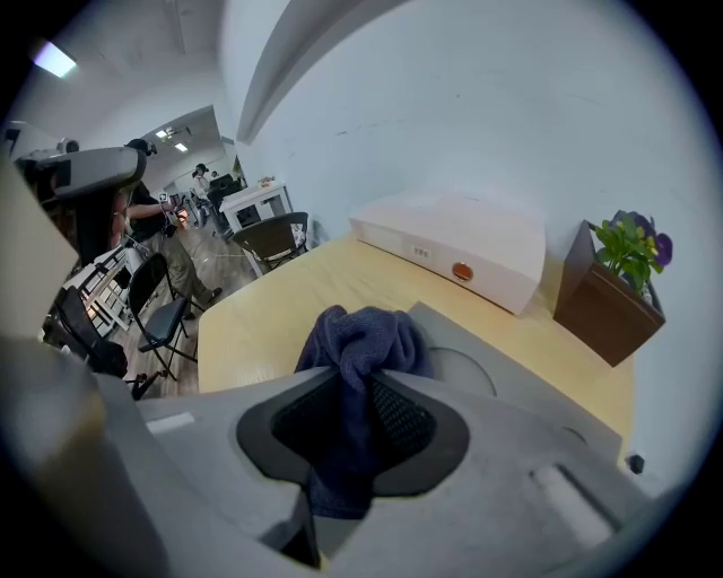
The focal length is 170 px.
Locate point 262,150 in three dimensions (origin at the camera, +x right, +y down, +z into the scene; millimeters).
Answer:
(-971, -1397, 1350)

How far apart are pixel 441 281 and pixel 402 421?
8.29 inches

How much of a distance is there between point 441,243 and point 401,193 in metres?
0.26

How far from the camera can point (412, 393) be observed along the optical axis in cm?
6.9

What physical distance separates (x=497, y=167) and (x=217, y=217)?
10.841ft

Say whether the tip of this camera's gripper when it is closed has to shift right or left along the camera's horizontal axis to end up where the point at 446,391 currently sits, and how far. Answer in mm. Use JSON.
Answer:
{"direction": "right", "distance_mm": 49}

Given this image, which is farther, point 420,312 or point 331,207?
point 331,207

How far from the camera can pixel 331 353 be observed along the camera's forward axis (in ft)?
0.34

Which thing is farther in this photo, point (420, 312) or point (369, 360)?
point (420, 312)

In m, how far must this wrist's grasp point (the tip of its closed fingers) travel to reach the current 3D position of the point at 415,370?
0.05

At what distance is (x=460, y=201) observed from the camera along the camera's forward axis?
30.4 cm

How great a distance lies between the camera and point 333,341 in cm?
10.5

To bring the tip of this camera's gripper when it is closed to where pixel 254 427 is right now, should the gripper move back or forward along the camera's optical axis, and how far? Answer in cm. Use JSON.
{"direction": "back", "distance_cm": 6.4}

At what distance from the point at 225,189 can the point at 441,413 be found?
3037mm

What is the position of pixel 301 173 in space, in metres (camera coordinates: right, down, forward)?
(-0.364, -0.736, 0.966)

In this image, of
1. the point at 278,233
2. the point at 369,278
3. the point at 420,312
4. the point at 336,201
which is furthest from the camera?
the point at 278,233

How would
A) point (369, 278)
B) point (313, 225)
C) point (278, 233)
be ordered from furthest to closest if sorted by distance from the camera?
point (313, 225)
point (278, 233)
point (369, 278)

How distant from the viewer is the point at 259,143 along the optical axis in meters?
1.33

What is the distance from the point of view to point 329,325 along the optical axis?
0.11 meters

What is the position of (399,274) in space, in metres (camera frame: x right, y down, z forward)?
(0.067, -0.018, 0.264)

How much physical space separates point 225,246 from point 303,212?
2.56 m

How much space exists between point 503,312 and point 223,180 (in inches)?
120.71

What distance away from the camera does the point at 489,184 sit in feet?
0.92

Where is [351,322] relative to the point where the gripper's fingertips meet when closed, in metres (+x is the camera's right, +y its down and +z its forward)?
(0.004, -0.030, 0.001)

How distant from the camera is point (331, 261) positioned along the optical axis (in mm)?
324

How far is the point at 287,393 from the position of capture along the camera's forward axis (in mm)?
67

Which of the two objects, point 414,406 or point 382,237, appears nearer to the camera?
point 414,406
